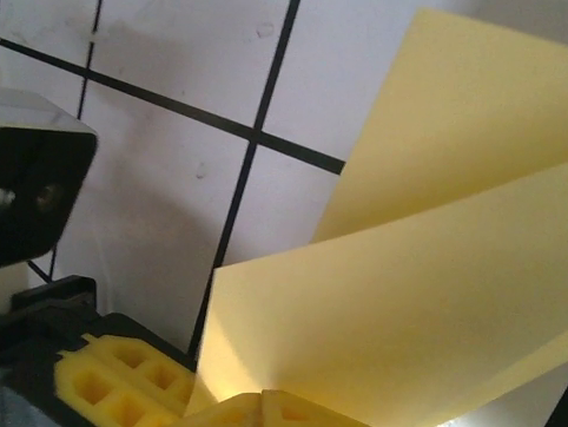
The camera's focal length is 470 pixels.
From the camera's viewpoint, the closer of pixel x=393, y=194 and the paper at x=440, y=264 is the paper at x=440, y=264.
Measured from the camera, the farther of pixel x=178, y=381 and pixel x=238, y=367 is pixel x=178, y=381.
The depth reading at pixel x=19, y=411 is 10.1 cm.
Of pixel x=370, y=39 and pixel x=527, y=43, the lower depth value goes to pixel x=527, y=43.
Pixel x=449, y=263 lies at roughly 8.0 cm from the camera.
